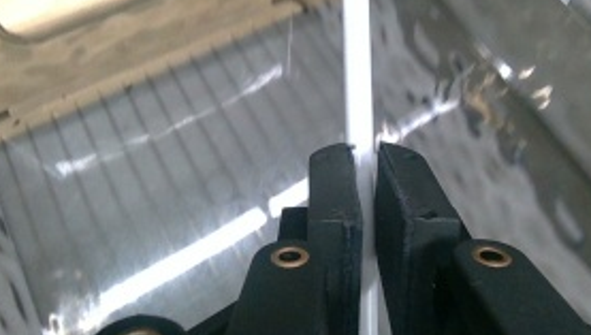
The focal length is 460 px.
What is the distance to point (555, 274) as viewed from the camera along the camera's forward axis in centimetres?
17.2

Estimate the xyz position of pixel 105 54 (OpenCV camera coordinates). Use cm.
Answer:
(-7.8, -4.7, 19.3)

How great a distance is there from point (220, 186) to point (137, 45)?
7.1 centimetres

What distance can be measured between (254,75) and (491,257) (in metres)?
0.150

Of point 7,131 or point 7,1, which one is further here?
point 7,131

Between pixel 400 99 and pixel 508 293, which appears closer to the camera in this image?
pixel 508 293

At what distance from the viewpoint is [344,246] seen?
0.075 m

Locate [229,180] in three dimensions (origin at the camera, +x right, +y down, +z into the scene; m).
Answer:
(-0.026, 0.005, 0.184)

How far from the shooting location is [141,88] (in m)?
0.199

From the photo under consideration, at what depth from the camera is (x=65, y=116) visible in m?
0.194

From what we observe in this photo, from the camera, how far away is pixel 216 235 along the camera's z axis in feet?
0.577

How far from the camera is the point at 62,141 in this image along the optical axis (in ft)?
0.622

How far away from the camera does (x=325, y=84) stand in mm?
200

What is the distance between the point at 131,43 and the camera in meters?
0.194

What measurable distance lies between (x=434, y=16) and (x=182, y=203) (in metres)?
0.145

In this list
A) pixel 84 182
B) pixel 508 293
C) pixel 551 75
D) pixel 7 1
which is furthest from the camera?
pixel 551 75

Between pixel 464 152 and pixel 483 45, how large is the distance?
5.8 centimetres

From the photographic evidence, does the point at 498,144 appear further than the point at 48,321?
Yes

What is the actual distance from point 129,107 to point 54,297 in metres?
0.077

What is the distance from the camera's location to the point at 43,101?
0.195 m

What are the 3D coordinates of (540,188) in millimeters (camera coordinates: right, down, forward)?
(102, 9, 186)

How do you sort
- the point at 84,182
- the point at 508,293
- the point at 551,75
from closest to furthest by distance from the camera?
1. the point at 508,293
2. the point at 84,182
3. the point at 551,75

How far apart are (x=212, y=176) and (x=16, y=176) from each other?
0.246ft
